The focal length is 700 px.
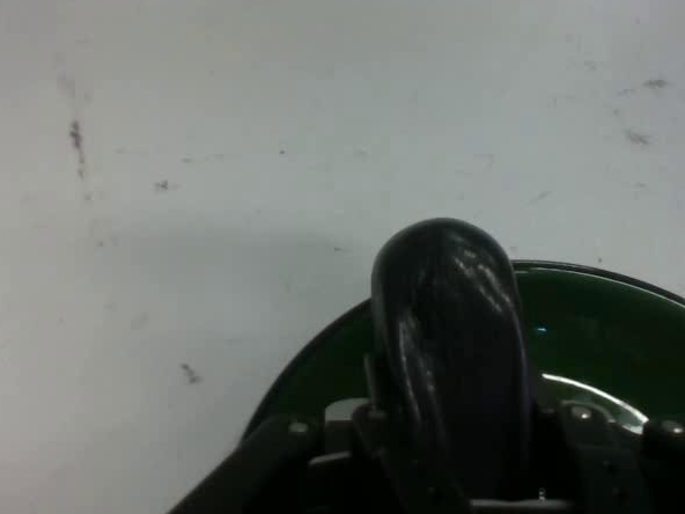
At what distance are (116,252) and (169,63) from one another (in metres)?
0.119

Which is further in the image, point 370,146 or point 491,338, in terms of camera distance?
point 370,146

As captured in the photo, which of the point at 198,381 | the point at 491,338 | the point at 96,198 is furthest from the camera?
the point at 96,198

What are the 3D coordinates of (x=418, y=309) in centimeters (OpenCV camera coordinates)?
(1.7, 1.2, 15.8)

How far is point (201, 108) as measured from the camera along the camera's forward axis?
36.3 cm

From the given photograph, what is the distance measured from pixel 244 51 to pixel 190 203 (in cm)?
10.1

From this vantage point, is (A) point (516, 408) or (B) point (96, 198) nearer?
(A) point (516, 408)

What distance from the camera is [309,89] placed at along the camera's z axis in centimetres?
36.6

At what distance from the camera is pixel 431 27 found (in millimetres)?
385

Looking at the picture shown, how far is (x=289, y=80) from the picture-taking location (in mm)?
370

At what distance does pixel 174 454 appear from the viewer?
274mm

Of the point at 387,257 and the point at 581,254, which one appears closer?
the point at 387,257

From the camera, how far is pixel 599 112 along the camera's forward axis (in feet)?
1.148

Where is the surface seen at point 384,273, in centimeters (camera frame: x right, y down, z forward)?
(1.0, 0.4, 16.4)

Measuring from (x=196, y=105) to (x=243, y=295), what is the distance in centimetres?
11.6

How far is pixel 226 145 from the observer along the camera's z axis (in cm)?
35.0

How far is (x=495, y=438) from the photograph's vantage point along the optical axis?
0.148 meters

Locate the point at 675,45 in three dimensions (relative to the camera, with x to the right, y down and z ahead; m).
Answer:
(0.173, -0.110, 0.370)

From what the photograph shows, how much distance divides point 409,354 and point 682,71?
11.27 inches

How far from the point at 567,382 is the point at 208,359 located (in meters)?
0.144

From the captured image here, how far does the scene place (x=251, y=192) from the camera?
33.5 centimetres

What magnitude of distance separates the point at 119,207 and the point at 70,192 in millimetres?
27

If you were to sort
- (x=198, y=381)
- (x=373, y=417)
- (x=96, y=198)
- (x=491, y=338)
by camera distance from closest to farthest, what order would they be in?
(x=373, y=417) < (x=491, y=338) < (x=198, y=381) < (x=96, y=198)
